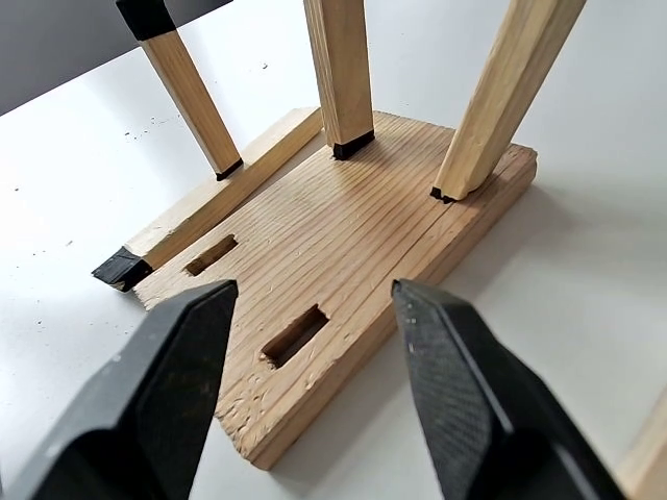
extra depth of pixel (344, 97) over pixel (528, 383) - 6.1 inches.
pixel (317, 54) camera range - 7.9 inches.
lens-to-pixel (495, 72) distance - 5.4 inches.
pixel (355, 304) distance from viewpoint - 6.3 inches.
